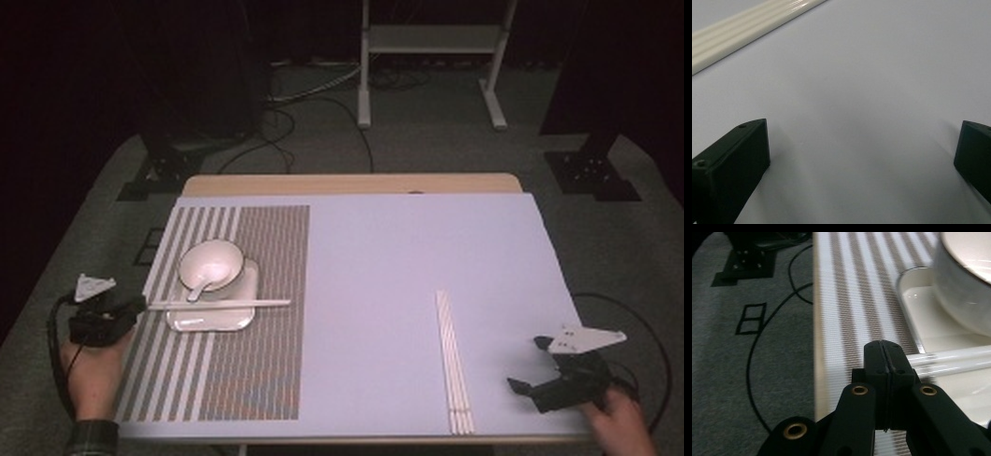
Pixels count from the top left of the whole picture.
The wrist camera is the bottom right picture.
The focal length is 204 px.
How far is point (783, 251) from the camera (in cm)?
138.3
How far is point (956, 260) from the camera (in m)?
0.122
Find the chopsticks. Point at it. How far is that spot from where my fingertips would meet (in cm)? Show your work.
Where the fingertips would meet: pixel (880, 357), depth ≈ 11.4 cm
Chopsticks: pixel (987, 357), depth ≈ 15.9 cm
Ahead = object depth - fingertip depth = 15.9 - 11.4 = 4.5 cm
Right of the fingertips ≈ 8.8 cm
Down from the fingertips ≈ 0.3 cm
Straight-line distance = sqrt(ahead^2 + right^2 + down^2) = sqrt(4.5^2 + 8.8^2 + 0.3^2) = 9.9 cm
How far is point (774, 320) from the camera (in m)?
1.040
